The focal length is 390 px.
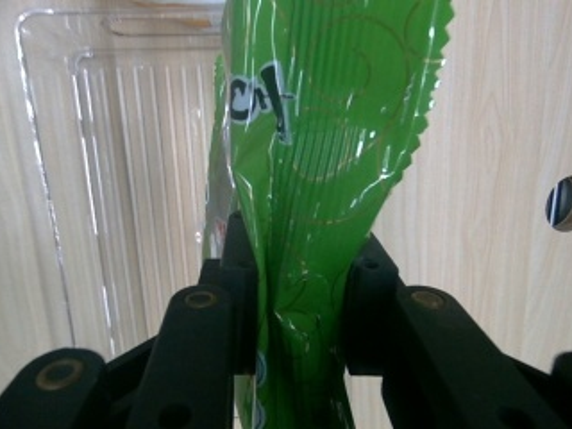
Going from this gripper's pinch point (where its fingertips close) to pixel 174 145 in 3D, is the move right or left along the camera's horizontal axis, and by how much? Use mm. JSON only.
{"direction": "left", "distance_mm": 77}

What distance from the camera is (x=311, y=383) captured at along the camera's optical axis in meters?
0.081

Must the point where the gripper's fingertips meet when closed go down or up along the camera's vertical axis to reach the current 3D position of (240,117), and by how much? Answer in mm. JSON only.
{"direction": "up", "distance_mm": 24}

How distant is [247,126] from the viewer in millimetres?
70

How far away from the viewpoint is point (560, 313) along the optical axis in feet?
1.235

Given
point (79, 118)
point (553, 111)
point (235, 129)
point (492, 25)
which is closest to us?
point (235, 129)

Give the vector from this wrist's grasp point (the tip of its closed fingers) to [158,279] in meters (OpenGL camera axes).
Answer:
(-0.094, -0.041, -0.163)

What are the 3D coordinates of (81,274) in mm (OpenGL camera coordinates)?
(-143, -42, -262)

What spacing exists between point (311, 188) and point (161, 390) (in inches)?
1.66

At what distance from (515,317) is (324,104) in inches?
14.74

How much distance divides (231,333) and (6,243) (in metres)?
0.254

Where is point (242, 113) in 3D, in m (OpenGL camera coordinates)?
(-0.008, 0.018, -0.070)

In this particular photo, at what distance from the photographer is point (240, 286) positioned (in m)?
0.077

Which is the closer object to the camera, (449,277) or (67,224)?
(67,224)

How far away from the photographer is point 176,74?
25.2cm

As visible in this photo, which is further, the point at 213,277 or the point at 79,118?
the point at 79,118

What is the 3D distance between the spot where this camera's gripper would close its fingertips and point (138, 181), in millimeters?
181

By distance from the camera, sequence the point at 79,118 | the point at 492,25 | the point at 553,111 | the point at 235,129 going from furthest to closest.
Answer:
the point at 553,111 → the point at 492,25 → the point at 79,118 → the point at 235,129

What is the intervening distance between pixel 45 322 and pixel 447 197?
0.319 m

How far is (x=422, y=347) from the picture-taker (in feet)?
0.206

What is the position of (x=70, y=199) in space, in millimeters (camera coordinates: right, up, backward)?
(-145, 10, -251)

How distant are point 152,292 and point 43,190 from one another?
0.332ft

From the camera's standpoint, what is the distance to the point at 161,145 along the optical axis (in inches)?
10.18

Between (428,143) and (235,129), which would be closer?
(235,129)

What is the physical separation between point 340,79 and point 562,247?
1.246ft

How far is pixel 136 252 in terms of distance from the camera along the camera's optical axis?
269 mm

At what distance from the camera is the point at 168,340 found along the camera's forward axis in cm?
5.9
